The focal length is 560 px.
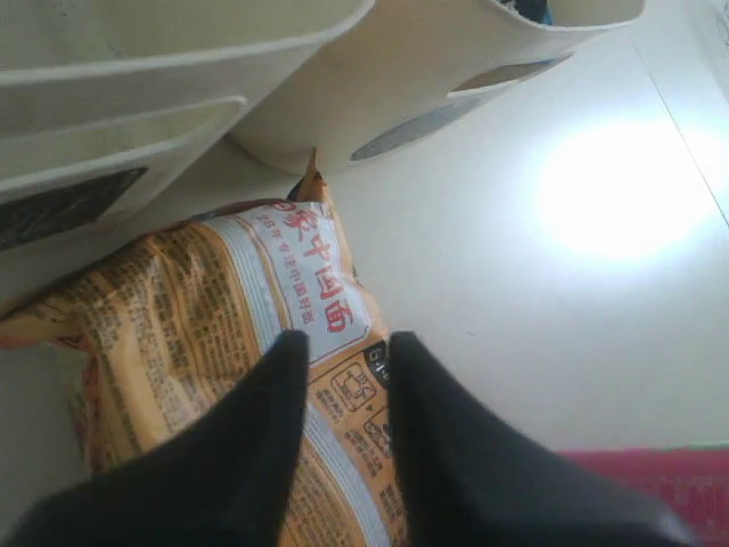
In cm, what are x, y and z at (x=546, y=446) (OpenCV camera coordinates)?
(2.4, 2.6, 7.3)

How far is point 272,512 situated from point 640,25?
30.67 inches

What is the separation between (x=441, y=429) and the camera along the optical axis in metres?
0.087

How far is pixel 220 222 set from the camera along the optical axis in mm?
215

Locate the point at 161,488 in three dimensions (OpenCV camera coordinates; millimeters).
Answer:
(-22, 26, 62)

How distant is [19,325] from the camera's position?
166mm

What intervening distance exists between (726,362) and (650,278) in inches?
4.41

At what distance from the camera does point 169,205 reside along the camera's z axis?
25.0cm

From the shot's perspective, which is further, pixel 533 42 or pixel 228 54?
pixel 533 42

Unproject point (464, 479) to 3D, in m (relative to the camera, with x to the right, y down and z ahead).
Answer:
(0.013, 0.029, 0.071)

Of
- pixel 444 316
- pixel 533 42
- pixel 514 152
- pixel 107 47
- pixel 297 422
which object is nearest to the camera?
pixel 297 422

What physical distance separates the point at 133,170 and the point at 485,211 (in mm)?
269

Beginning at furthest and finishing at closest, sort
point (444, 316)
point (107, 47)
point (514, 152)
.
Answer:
point (514, 152), point (444, 316), point (107, 47)

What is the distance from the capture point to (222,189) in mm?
269

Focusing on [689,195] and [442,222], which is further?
[689,195]

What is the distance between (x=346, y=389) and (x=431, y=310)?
0.357 feet

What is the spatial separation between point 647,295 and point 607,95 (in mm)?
217

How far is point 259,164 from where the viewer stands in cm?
28.6

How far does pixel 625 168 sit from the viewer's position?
533 mm

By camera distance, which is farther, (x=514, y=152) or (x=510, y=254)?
(x=514, y=152)

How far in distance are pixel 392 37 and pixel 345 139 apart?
7.1 centimetres

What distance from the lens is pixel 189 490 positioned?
6.1 centimetres

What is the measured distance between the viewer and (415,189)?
348 millimetres
